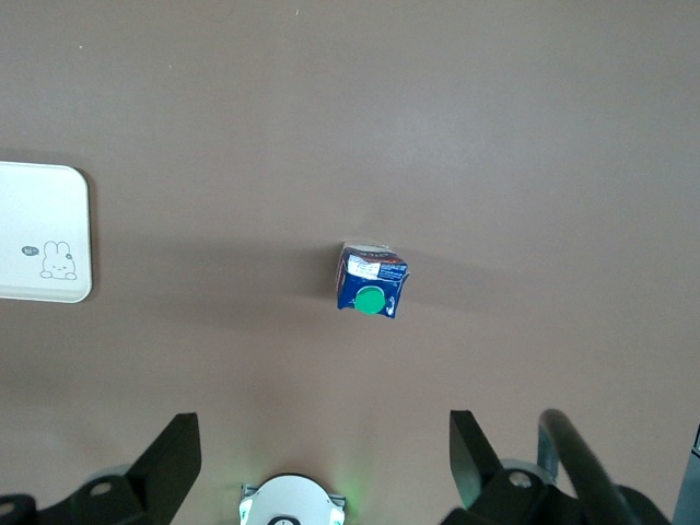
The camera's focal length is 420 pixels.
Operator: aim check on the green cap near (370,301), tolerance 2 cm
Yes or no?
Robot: no
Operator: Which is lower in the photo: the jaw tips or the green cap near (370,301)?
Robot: the jaw tips
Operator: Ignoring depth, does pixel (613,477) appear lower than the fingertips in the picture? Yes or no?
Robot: yes
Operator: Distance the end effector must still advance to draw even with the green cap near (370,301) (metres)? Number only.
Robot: 0.304
